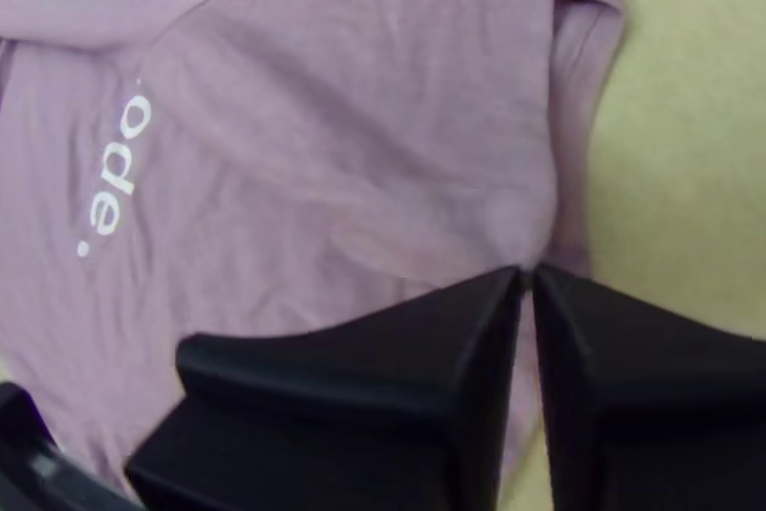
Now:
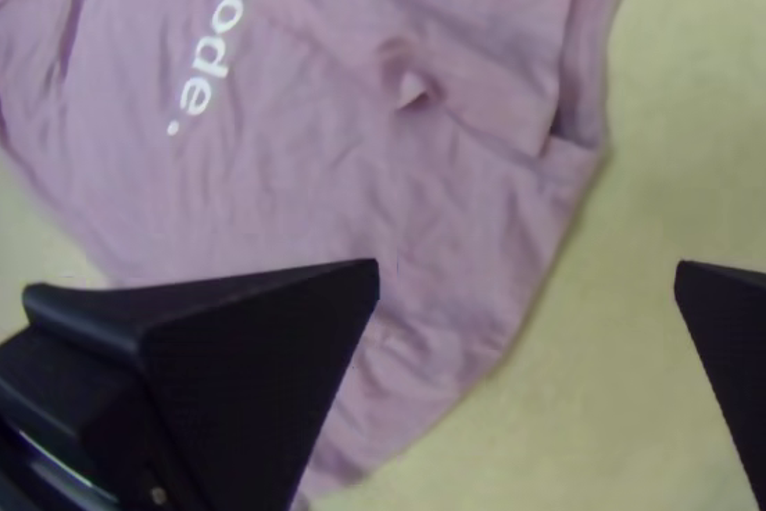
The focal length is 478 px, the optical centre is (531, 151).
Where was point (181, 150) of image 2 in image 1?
[92, 276]
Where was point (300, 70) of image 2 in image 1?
[211, 191]
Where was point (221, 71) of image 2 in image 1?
[128, 187]
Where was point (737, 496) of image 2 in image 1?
out of view
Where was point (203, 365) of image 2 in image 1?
on the gripper
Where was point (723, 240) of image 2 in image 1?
hidden
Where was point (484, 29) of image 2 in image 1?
[430, 140]
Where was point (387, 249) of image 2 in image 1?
hidden
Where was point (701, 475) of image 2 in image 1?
out of view
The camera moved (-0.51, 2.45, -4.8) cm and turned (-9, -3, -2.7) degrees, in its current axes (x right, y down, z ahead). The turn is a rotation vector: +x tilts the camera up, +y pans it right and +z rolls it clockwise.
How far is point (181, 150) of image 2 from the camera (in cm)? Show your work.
Same point in image 1: (92, 276)
Lens distortion: too large to triangulate
Estimated depth: about 20.3 cm
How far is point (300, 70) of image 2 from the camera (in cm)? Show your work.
Same point in image 1: (211, 191)
Lens distortion: too large to triangulate
Estimated depth: about 21.2 cm
